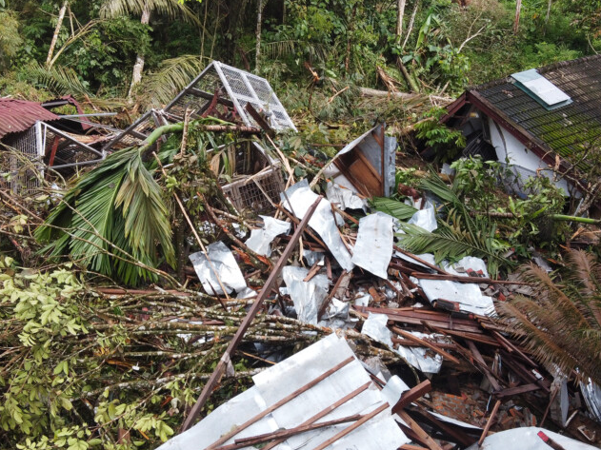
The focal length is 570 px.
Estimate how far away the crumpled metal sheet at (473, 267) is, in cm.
584.4
